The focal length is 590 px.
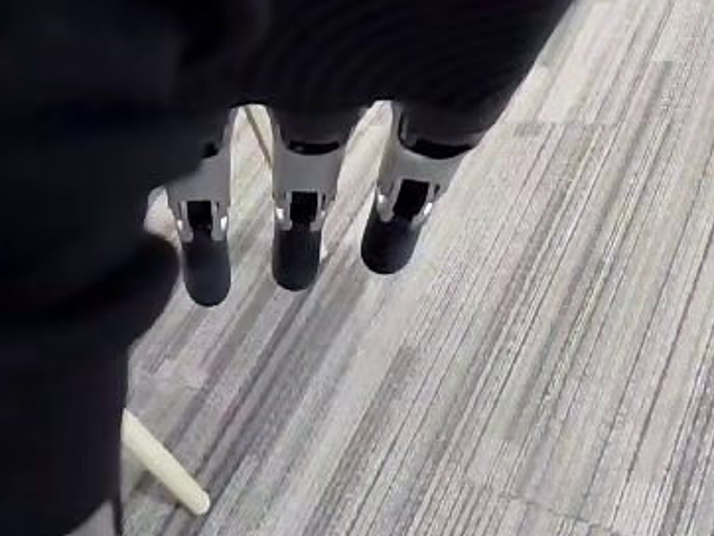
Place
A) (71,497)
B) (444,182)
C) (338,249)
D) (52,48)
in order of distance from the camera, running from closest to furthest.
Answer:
1. (52,48)
2. (71,497)
3. (444,182)
4. (338,249)

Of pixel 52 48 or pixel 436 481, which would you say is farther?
pixel 436 481

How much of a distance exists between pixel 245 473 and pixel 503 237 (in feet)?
1.247

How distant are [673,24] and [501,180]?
0.993 feet

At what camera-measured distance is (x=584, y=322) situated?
599 mm

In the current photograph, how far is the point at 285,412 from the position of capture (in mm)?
624

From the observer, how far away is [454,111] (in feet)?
0.277

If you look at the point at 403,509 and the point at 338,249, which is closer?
the point at 403,509

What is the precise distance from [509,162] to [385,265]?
605 mm

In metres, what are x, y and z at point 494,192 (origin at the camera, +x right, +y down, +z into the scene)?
(0.157, -0.085, 0.741)

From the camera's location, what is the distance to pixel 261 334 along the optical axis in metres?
0.702

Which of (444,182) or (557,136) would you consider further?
(557,136)

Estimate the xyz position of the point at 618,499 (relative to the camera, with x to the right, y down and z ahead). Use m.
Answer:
(0.206, 0.186, 0.489)

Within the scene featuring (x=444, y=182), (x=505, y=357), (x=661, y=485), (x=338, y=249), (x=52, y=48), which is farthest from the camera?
(x=338, y=249)

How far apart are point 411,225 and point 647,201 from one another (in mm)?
570

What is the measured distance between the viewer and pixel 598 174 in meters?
0.713

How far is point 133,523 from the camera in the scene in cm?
58.7

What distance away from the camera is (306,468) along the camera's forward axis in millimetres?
574

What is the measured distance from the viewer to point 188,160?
6.0 cm

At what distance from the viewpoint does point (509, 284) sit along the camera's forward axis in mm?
650

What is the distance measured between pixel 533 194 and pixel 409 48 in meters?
0.685

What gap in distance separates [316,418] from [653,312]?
33.0 centimetres

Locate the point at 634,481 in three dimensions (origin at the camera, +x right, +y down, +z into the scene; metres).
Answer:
(0.220, 0.173, 0.496)
